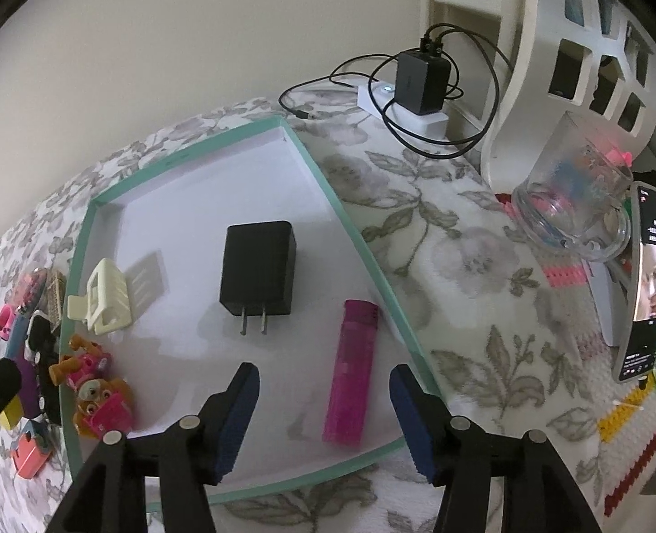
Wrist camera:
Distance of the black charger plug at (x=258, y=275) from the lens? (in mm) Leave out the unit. 150
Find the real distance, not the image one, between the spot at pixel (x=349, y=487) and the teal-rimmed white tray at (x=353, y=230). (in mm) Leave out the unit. 144
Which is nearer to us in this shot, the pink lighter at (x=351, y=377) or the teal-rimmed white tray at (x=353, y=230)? pink lighter
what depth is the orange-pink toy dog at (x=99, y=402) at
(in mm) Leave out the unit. 105
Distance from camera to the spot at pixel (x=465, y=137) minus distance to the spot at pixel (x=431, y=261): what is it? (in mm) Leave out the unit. 135
